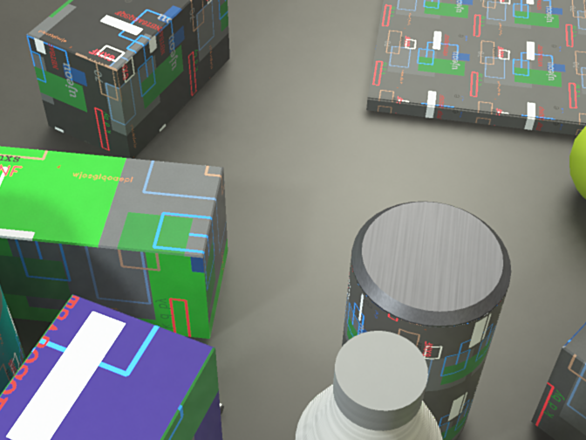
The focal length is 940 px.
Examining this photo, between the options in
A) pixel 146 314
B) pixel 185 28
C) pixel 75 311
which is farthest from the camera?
pixel 185 28

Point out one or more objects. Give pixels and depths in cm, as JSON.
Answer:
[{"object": "can", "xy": [432, 295], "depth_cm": 37.3}, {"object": "box", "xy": [102, 234], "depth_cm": 45.8}]

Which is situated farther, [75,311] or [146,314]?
[146,314]

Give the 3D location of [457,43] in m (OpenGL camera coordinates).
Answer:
(0.115, 0.123, -0.657)

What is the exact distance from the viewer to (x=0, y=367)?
0.426 metres

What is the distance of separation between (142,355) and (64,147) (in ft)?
0.900

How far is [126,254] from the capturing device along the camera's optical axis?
45.6 cm

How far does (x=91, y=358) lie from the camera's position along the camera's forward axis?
0.355 meters

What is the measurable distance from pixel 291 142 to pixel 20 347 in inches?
8.90

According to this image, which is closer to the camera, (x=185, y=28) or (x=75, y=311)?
(x=75, y=311)

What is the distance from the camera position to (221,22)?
0.625 meters

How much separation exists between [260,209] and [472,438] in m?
0.186

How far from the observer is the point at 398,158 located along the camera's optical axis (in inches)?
23.47

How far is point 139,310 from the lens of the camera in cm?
49.0

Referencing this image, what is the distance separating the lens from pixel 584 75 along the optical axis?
0.637 metres

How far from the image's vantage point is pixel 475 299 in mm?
373

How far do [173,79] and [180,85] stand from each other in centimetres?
1.4

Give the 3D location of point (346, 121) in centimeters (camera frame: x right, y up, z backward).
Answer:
(3.5, 6.4, -61.8)
